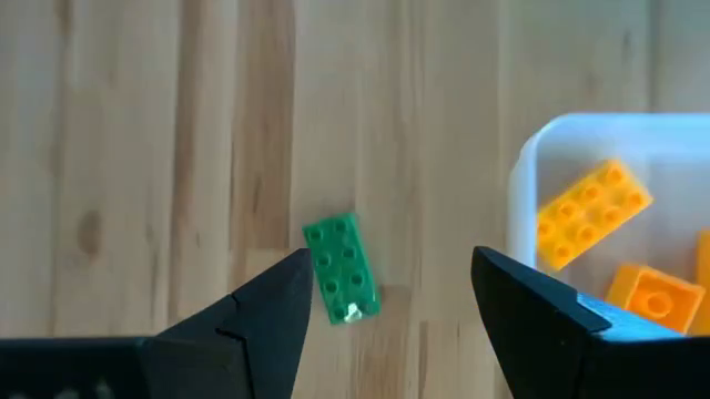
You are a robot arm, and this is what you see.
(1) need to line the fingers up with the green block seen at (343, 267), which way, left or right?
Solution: left
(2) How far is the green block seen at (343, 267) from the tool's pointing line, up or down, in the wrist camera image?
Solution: 5.8 cm down
